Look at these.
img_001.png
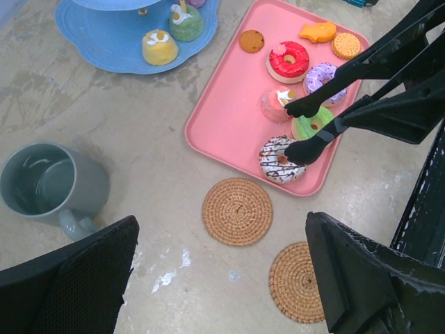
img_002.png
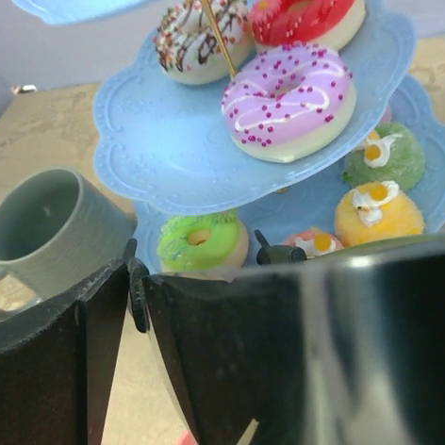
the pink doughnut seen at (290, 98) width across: 6 centimeters.
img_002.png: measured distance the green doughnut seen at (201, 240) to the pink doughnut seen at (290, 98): 13 centimeters.
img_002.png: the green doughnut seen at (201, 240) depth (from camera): 29 centimeters.
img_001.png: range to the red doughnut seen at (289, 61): 47 centimeters.
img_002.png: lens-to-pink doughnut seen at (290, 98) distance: 19 centimeters.
